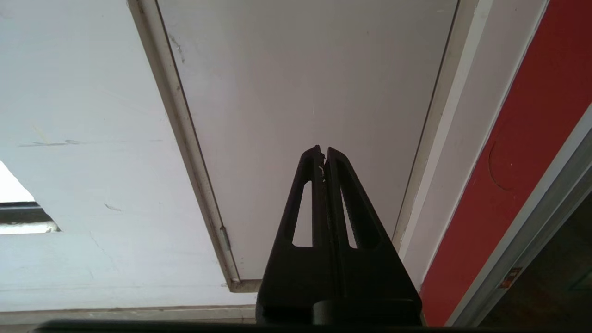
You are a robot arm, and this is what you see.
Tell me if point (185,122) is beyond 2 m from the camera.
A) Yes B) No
B) No
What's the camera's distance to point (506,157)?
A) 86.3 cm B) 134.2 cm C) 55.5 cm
C) 55.5 cm
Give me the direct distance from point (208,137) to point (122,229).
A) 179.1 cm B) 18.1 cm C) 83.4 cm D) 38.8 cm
D) 38.8 cm
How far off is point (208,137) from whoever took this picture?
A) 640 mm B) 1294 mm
A) 640 mm
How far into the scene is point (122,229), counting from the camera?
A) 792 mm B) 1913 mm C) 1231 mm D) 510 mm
A) 792 mm
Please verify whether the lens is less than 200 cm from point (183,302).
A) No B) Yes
B) Yes
